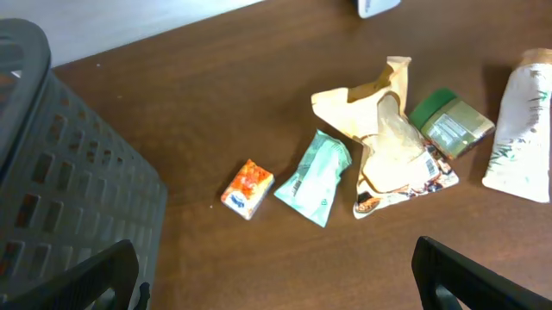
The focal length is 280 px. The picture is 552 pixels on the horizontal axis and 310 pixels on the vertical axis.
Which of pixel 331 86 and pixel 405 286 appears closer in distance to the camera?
pixel 405 286

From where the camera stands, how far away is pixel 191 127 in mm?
509

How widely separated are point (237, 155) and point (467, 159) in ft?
1.13

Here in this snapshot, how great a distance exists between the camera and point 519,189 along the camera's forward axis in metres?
0.36

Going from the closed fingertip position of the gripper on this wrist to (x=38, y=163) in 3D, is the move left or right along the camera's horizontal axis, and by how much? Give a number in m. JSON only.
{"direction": "left", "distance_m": 0.188}

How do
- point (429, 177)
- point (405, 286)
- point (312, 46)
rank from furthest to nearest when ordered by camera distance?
point (312, 46), point (429, 177), point (405, 286)

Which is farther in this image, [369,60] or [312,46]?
[312,46]

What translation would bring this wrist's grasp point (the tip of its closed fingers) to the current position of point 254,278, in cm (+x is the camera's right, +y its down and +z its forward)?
(-3.1, 13.7, 29.1)

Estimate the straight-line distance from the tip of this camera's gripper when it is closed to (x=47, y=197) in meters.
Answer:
0.23

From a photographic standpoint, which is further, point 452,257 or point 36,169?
point 36,169

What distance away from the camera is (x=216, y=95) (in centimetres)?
52.8

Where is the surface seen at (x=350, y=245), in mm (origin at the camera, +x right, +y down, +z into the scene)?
(101, 123, 381)

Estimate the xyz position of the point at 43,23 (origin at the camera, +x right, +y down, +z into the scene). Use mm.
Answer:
(-479, -271, 570)

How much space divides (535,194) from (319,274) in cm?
29.3

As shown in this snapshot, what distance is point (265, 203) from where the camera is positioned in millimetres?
426

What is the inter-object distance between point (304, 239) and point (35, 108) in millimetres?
327

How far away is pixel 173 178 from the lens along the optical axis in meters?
0.47

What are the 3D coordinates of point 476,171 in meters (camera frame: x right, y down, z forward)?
(0.280, 0.023, 0.389)

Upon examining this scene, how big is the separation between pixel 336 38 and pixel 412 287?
17.04 inches

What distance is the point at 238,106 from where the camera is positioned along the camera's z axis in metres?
0.51

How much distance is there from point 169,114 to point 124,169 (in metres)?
0.21

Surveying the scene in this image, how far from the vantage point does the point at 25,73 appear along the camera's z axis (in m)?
0.21

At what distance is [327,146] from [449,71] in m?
0.26

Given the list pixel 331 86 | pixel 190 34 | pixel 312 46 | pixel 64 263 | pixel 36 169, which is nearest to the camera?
pixel 36 169

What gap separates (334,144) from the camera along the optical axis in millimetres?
402

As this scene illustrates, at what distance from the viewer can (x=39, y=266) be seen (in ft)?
0.72

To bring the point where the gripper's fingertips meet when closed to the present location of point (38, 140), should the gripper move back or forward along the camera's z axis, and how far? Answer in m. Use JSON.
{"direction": "forward", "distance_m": 0.125}
